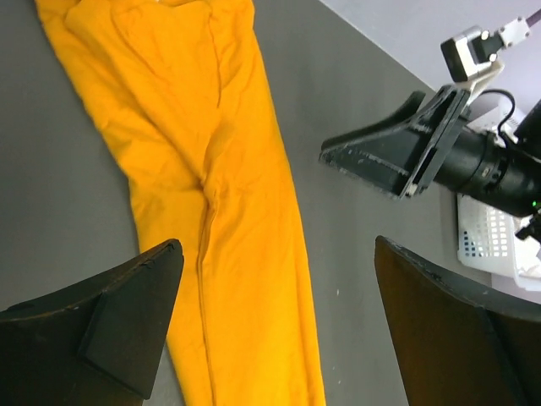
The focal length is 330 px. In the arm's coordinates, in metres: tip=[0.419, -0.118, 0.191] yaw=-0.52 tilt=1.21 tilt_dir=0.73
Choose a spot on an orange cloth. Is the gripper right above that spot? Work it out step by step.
Orange cloth: pixel (166, 74)
Spot straight below the gripper: (150, 261)
Error right in the picture ≈ -0.012 m (measured in the arm's xy plane; from this camera angle, the point appears right of the landing spot)
Error up in the picture ≈ 0.156 m
Picture right, in the arm's axes = (cos(yaw), sin(yaw)) = (cos(-0.52), sin(-0.52)) = (0.868, -0.497)
Picture up, in the arm's axes = (-sin(yaw), cos(yaw)) = (0.497, 0.868)
Move = error right × picture right + error up × picture up = -0.012 × (0.868, -0.497) + 0.156 × (0.497, 0.868) = (0.067, 0.141) m
Target = tip + move = (0.419, -0.118) + (0.067, 0.141) = (0.486, 0.023) m
Length of the move = √(0.067² + 0.141²) = 0.156 m
Lined up (within 0.02 m)? 0.156 ≥ 0.02, so no
